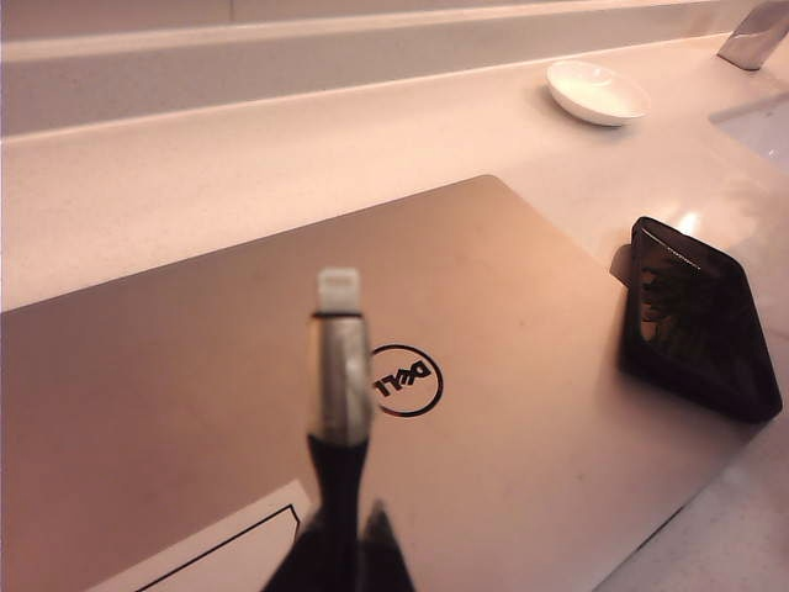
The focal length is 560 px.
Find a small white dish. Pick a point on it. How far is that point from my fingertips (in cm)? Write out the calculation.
Where the fingertips would meet: at (350, 521), depth ~ 9.5 cm
Small white dish: at (598, 93), depth ~ 56.1 cm
Ahead = object depth - fingertip depth = 56.1 - 9.5 = 46.6 cm
Right of the fingertips ~ 20.2 cm
Down from the fingertips ~ -24.2 cm
Total distance = sqrt(ahead**2 + right**2 + down**2) = sqrt(46.6**2 + 20.2**2 + (-24.2)**2) = 56.3 cm
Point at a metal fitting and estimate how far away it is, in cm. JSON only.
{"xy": [755, 35], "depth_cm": 69.5}
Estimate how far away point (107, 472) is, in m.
0.21
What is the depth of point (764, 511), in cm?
27.2
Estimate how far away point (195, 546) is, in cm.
19.6
